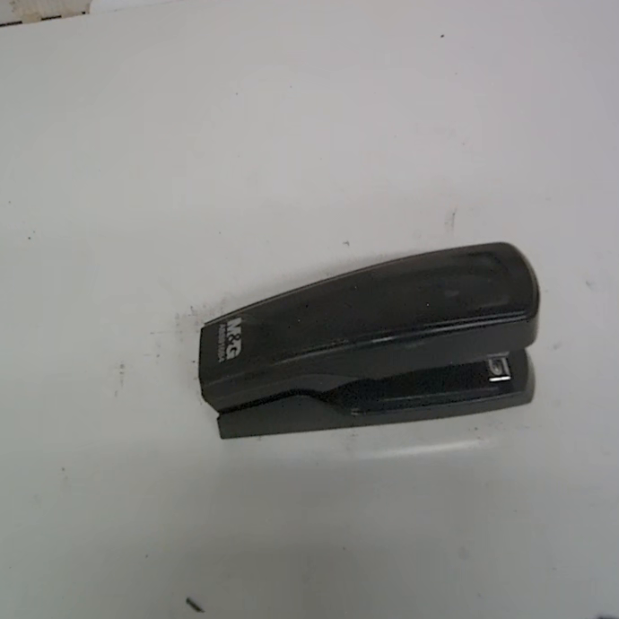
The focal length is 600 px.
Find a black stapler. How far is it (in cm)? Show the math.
Pixel: (400, 340)
Edges: (199, 370), (537, 319)
Size in pixels = √((537 - 199)² + (370 - 319)²) = 342 px
Actual size ≈ 9.8 cm
Distance = focal length · actual size / size in pixels = 600 · 9.8 / 342 = 17.2 cm
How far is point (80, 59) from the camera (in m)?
0.359
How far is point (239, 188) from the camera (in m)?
0.274
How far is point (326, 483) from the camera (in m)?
0.189
